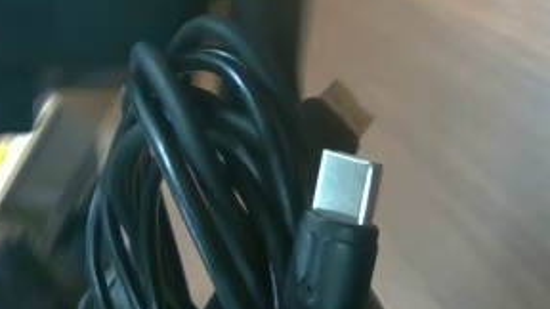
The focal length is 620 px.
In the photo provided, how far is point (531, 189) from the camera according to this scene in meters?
0.294

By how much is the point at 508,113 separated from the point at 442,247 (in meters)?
0.079

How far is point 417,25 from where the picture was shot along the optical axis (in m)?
0.410

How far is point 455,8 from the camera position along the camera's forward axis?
38.4 cm

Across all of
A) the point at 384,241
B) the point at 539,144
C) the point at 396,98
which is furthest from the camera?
the point at 396,98

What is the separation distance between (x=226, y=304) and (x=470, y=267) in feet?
0.832

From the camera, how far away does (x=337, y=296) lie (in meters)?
0.073

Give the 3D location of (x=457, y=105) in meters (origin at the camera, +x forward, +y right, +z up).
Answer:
(0.354, 0.106, 0.028)

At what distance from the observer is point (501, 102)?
1.075 ft

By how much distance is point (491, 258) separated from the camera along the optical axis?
0.301 meters

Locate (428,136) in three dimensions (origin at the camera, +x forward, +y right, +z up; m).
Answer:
(0.365, 0.092, 0.011)

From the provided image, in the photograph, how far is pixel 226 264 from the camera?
8.4 cm

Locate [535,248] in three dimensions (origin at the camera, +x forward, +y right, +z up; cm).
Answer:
(28.3, 11.9, -4.2)

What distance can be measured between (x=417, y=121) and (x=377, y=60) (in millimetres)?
75

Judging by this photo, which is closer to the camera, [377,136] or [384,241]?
[384,241]

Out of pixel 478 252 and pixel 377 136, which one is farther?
pixel 377 136

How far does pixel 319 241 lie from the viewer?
0.242ft

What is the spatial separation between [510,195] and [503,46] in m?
0.089

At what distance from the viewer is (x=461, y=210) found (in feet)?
1.071

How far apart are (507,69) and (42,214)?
2.356 meters

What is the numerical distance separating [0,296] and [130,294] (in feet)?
1.237

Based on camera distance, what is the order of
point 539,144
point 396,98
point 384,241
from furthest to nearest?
1. point 396,98
2. point 384,241
3. point 539,144
